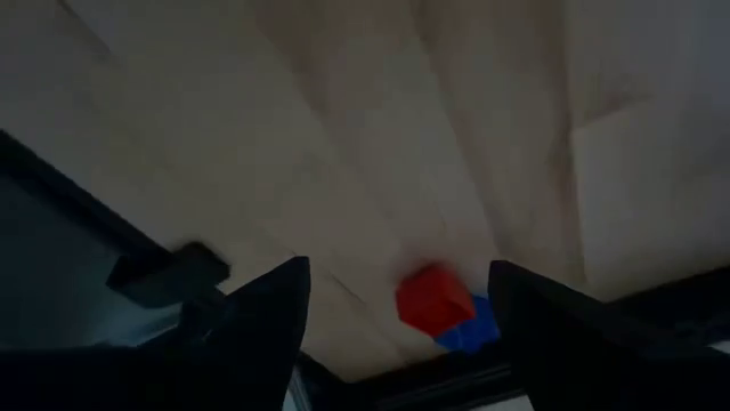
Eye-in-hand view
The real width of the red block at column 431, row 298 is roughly 4.1 centimeters.
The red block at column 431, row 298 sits 20.2 centimeters from the camera.
